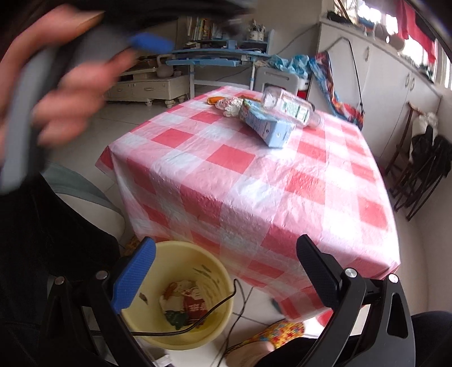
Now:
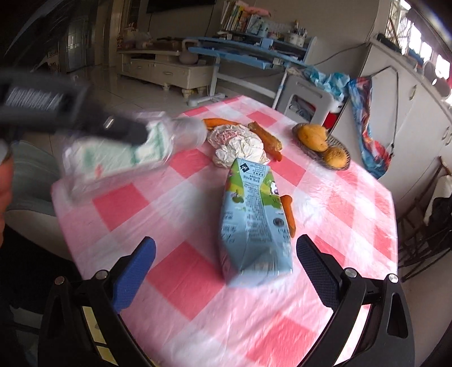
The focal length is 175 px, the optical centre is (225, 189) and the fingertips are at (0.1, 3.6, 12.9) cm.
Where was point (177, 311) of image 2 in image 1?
[232, 170]
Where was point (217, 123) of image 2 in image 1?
[218, 99]
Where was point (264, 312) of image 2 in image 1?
[284, 167]
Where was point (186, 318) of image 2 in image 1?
[239, 173]
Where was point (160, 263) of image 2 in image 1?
[213, 154]
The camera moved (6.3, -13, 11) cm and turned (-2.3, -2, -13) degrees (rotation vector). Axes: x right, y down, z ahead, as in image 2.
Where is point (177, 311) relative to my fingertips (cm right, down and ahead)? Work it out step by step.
Match in image 1: (232, 170)
Lens distortion: too large to triangulate
Estimated depth ≈ 11.4 cm
Right of the camera ≈ -4.0 cm
Down from the camera ≈ 10.0 cm
Offset = (right, down, depth) - fingertips = (-4.0, 10.0, 11.4) - (0.1, 3.6, 12.9) = (-4.1, 6.4, -1.5) cm
Is that point where the fingertips would close? no
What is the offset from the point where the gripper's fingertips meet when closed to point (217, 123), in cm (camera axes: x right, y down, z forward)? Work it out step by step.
Match in image 1: (218, 99)
Lens distortion: too large to triangulate
Estimated depth ≈ 28.5 cm
Right of the camera ≈ -1.4 cm
Down from the camera ≈ -11.5 cm
Offset = (right, down, depth) - fingertips = (-1.4, -11.5, 28.5) - (0.1, 3.6, 12.9) = (-1.5, -15.1, 15.6) cm
Is that point where the fingertips would close? no
